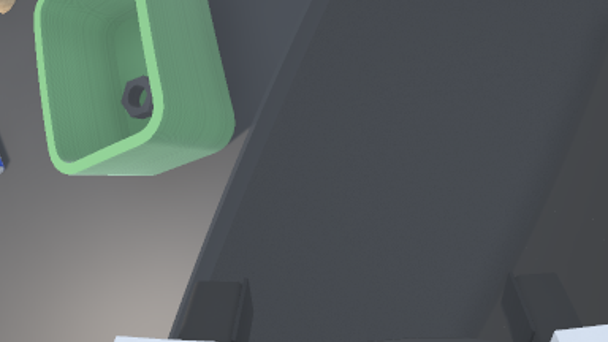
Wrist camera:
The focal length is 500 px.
camera-nearest of the spot at pixel column 559, row 113 and the bin near column 111, row 54: the bin near column 111, row 54
farthest of the spot at pixel column 87, row 227 and the spot at pixel column 271, row 325: the spot at pixel column 271, row 325
the nut near column 135, row 95 camera range: 33.7 centimetres
distance camera to the spot at pixel column 174, row 148: 27.8 centimetres
camera range to the spot at pixel column 103, row 8: 32.2 centimetres
viewer distance to the spot at pixel column 578, row 89: 82.4 centimetres
depth at the spot at pixel column 79, row 100: 30.1 centimetres
